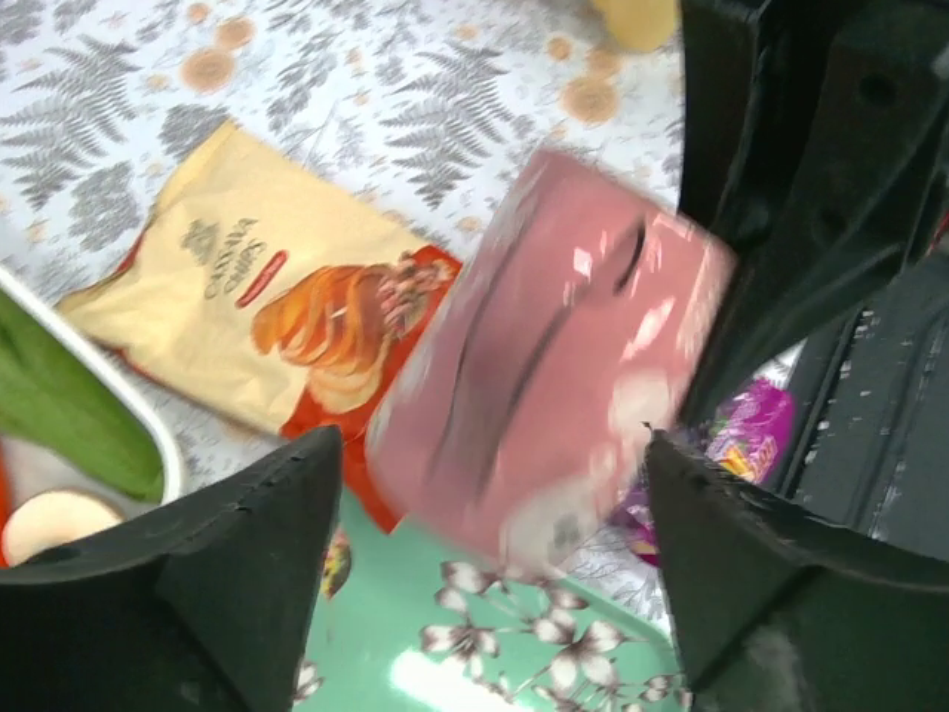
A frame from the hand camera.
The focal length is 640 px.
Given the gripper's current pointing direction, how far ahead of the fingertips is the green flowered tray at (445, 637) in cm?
4.7 centimeters

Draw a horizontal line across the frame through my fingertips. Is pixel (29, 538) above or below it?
below

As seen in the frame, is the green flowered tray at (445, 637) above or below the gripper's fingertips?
below

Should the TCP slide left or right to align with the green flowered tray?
left

